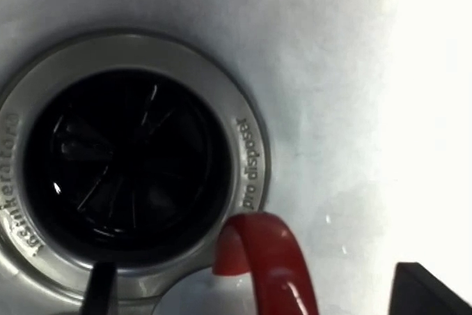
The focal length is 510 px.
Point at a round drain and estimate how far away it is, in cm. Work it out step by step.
Pixel: (127, 157)
Endpoints: (0, 236), (239, 91)
Apparent size = sqrt((239 - 0)^2 + (236 - 91)^2) = 280 px
Real size: about 11.4 cm
Depth = focal length * real size / apparent size = 510 * 11.4 / 280 = 20.8 cm
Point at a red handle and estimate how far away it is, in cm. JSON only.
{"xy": [257, 249], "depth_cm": 15.1}
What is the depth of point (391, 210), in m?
0.221
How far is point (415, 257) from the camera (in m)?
0.232
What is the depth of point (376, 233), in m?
0.225
